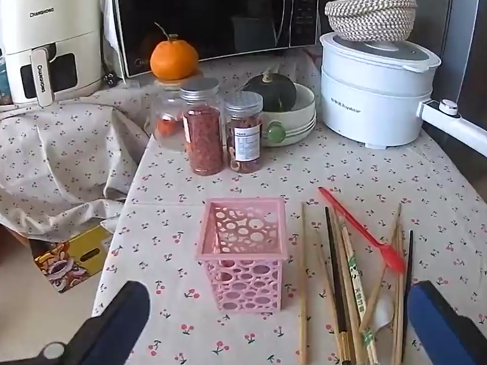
Prompt: Is it true that the white electric pot located at (x=375, y=86) is anywhere but the right half of the image?
Response: no

Prompt: If the robot turns its camera a little to the left, does the white electric pot located at (x=375, y=86) move toward the middle of the view?
Response: no

